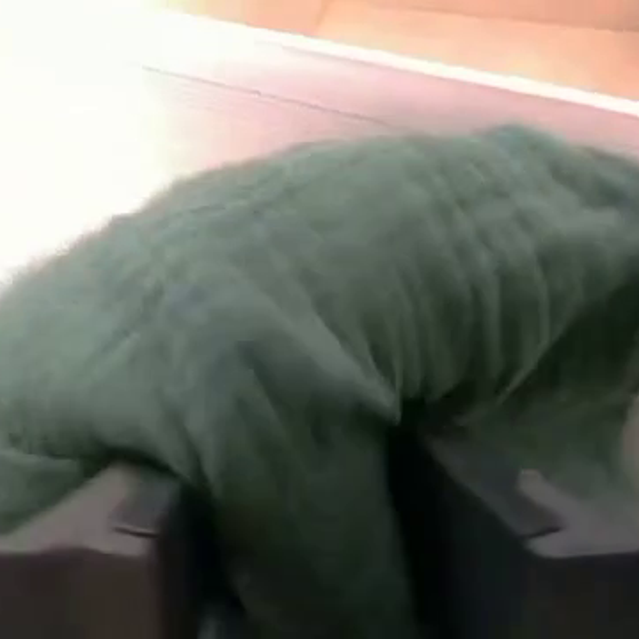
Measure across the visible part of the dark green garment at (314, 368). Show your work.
Real size ≈ 7.8 cm
Opposite edges: (239, 595), (392, 137)
Apparent size = √((392 − 239)² + (595 − 137)²) = 483 px
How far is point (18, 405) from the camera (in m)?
0.084
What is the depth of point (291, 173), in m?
0.095
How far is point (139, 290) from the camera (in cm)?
8.5
